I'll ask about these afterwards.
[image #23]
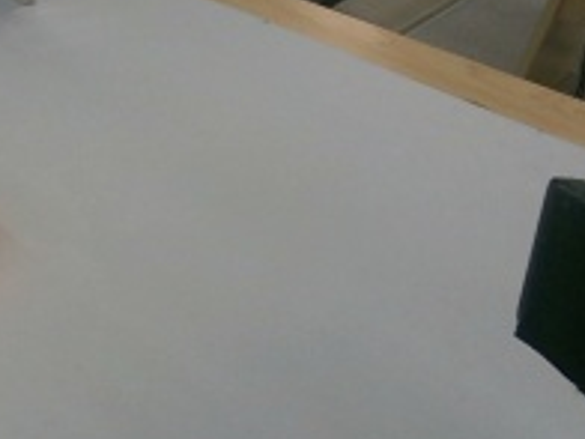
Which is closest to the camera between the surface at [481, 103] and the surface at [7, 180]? The surface at [7, 180]
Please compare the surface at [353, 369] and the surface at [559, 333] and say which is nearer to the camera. The surface at [559, 333]
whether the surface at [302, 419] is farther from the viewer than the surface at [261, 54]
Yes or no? No
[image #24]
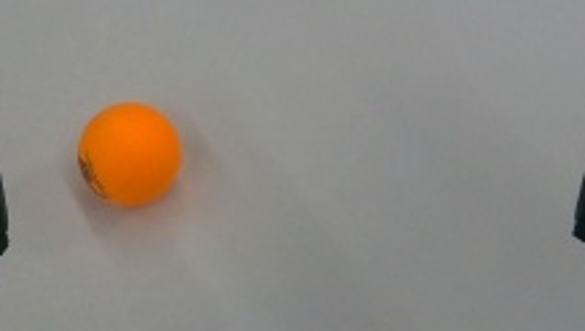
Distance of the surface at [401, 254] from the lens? 0.244 m
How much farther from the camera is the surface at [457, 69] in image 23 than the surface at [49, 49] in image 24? 0.239 m
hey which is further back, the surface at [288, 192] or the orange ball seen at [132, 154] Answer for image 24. The surface at [288, 192]
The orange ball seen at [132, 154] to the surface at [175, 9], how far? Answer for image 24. 0.112 m
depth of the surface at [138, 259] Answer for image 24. 0.227 m
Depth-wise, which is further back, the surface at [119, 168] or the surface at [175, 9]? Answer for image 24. The surface at [175, 9]
